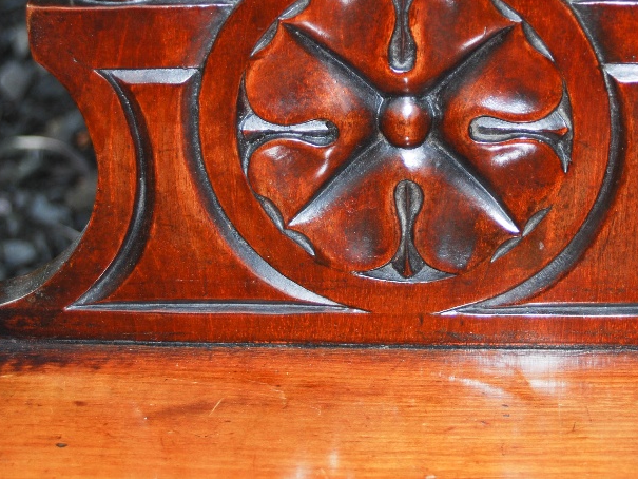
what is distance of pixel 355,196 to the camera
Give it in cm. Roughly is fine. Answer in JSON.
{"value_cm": 58}

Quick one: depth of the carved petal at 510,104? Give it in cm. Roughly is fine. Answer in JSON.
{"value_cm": 56}

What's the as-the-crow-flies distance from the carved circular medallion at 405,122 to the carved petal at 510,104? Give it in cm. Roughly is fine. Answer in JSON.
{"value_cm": 4}

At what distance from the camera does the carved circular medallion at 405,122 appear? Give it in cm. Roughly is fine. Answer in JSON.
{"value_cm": 57}

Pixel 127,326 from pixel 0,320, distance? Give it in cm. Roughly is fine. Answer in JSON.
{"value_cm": 5}

